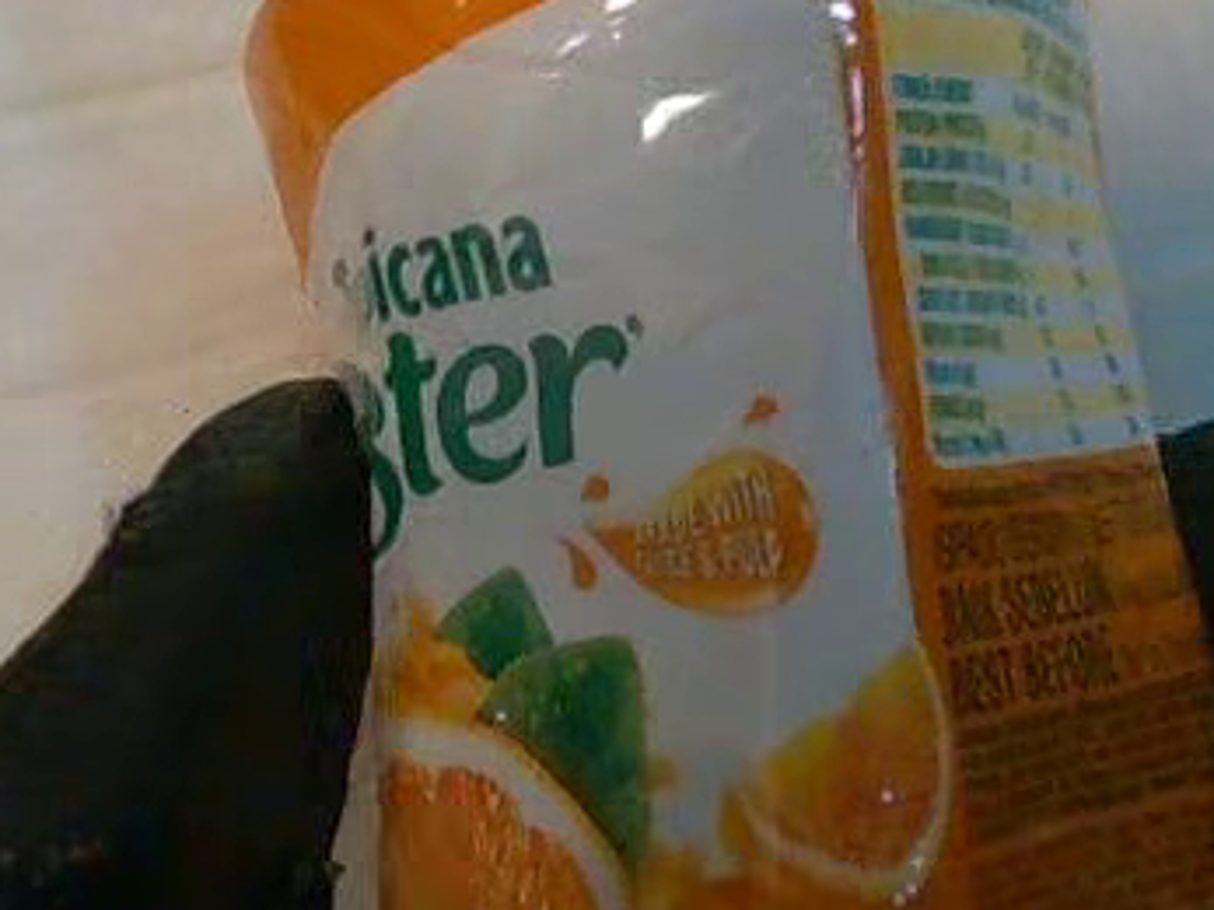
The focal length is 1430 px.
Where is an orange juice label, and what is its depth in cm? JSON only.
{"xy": [820, 838], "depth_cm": 7.1}
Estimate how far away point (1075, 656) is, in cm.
7.6
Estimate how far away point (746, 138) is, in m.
0.078
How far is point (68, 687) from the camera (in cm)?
6.9
